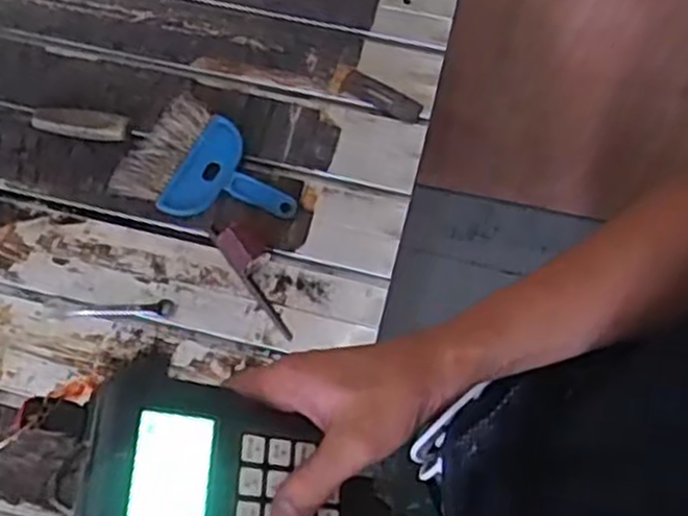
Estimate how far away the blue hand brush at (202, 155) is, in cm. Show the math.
Edges: (111, 193), (287, 193)
Actual size parallel to the image plane ≈ 19.1 cm
Apparent size = 287 - 111 = 176 px
Focal length ≈ 790 px
Depth = focal length · actual size / apparent size = 790 · 19.1 / 176 = 85.7 cm
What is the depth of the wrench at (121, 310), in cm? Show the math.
Edges: (69, 310), (174, 307)
Actual size parallel to the image plane ≈ 10.6 cm
Apparent size = √((174 - 69)² + (310 - 307)²) = 105 px
Depth = focal length · actual size / apparent size = 790 · 10.6 / 105 = 79.8 cm
